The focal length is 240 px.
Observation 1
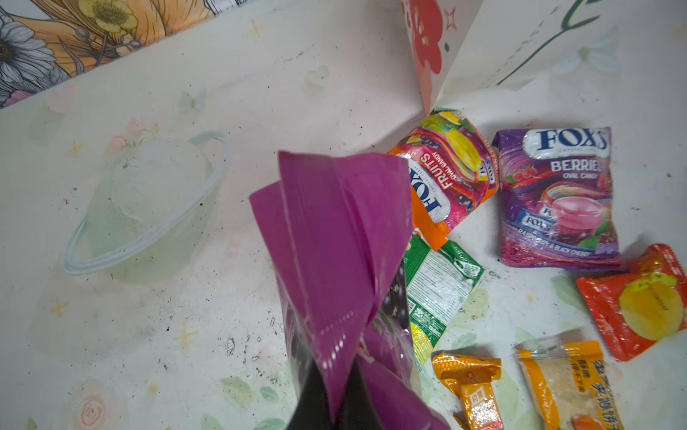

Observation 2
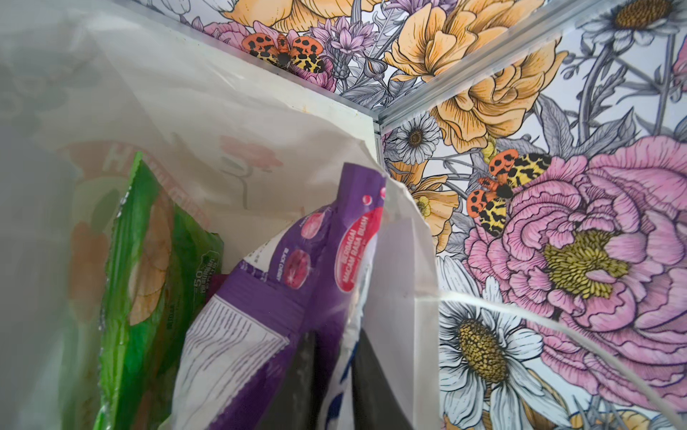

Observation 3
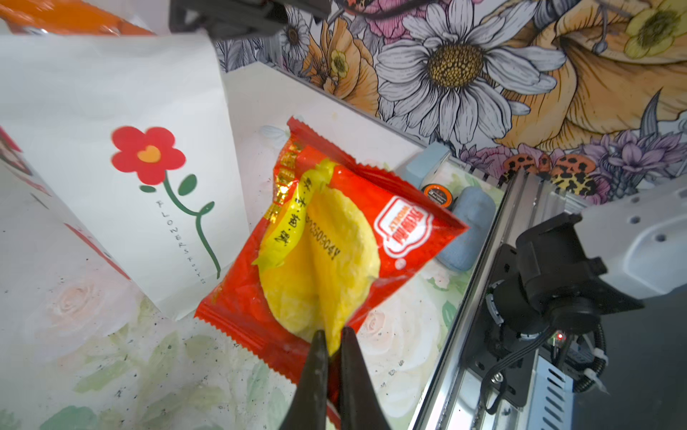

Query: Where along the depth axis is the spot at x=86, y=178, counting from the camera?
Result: about 14.9 cm
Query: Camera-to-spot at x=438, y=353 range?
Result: about 29.5 cm
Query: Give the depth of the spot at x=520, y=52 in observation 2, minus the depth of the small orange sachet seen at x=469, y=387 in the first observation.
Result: 18.6 cm
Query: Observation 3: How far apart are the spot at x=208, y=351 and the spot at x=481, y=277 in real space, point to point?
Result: about 37.7 cm
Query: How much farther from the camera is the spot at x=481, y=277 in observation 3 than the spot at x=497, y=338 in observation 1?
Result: 9.0 cm
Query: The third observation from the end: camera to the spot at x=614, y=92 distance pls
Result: about 31.3 cm
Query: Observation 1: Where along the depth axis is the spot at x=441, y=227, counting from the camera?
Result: about 26.5 cm
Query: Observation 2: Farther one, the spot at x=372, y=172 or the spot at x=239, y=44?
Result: the spot at x=239, y=44
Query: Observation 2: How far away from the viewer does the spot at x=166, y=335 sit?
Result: about 15.7 cm
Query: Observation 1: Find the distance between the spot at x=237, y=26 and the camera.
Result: about 39.1 cm
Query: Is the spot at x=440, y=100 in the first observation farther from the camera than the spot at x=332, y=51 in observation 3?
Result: no
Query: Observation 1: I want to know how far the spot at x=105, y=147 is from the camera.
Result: about 36.7 cm
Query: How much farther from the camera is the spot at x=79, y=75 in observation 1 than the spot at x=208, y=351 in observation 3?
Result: 15.2 cm
